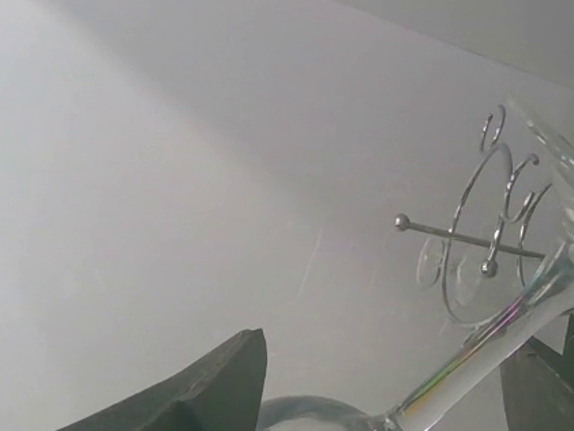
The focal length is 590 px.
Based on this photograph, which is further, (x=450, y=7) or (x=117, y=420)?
(x=450, y=7)

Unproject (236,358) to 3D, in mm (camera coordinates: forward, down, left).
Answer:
(123, 29, 10)

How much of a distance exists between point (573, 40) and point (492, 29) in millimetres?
98

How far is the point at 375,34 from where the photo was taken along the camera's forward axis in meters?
0.758

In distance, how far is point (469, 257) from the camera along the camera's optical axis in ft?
2.430

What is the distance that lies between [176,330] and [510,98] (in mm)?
520

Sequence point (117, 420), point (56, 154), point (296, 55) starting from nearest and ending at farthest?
1. point (117, 420)
2. point (56, 154)
3. point (296, 55)

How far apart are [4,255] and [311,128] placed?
360 millimetres

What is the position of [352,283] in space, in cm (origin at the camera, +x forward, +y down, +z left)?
(71.7, 8.2, -8.1)

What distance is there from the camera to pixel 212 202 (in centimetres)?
70.8

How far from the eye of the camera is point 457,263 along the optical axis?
737 mm

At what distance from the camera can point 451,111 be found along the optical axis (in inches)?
30.00

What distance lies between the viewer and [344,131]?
738 mm

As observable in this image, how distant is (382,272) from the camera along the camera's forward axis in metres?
0.724

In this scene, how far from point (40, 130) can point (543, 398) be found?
2.229ft

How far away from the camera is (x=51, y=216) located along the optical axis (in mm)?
685

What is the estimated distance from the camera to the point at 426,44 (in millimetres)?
767

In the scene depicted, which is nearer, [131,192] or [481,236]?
[131,192]

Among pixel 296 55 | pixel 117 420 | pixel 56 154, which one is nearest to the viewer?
pixel 117 420

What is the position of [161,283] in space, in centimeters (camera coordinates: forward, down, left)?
(68.9, 7.7, 13.7)

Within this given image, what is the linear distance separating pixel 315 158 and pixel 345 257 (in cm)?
12.4

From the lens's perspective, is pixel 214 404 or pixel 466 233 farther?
pixel 466 233

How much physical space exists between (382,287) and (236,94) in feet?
0.941
